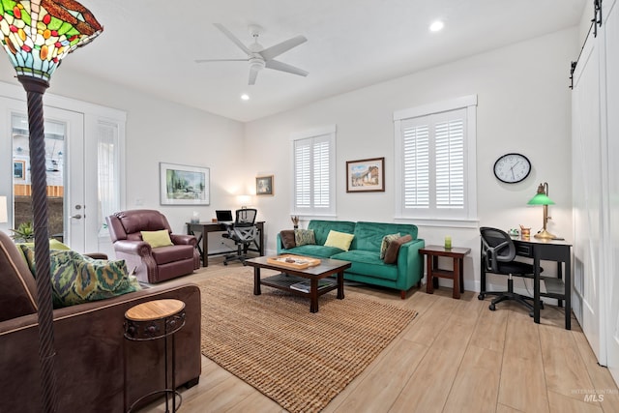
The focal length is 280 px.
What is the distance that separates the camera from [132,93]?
4832mm

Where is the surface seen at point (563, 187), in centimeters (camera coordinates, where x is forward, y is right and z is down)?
(318, 285, -22)

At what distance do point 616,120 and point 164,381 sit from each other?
3179 mm

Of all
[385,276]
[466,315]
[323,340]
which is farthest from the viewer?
[385,276]

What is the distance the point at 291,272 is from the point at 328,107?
130 inches

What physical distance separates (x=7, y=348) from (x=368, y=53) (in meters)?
4.06

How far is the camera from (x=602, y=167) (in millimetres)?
2023

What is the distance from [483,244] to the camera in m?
3.37

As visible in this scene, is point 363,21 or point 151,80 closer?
point 363,21

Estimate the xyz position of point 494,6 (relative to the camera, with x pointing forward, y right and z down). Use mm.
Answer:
(2750, 1803, -1948)

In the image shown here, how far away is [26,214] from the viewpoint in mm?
3781

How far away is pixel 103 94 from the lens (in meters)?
4.48

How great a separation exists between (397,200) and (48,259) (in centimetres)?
410

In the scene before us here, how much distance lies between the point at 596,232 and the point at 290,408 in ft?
8.34

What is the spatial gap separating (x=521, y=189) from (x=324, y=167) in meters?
3.01

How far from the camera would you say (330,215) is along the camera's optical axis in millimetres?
5219

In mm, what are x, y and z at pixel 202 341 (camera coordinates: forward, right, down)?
(2402, -909, 1151)

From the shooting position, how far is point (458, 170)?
12.6 feet

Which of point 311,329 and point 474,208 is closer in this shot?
point 311,329

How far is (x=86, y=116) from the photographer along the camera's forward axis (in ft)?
14.2

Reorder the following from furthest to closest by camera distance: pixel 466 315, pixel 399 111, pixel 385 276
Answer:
pixel 399 111 > pixel 385 276 > pixel 466 315

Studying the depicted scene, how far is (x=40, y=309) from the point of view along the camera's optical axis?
964mm

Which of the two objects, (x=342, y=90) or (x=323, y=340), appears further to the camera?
(x=342, y=90)
